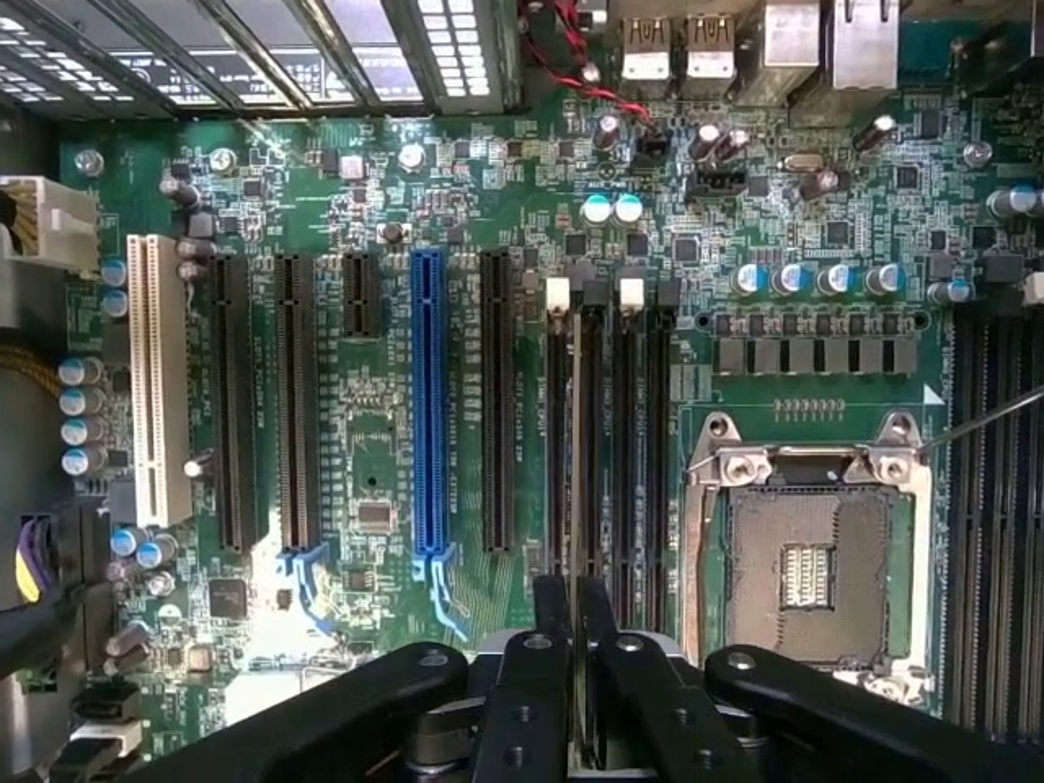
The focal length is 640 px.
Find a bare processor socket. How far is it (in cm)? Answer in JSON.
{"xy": [811, 571], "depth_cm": 19.9}
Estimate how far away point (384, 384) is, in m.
0.199
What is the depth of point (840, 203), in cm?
19.3
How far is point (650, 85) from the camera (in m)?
0.181
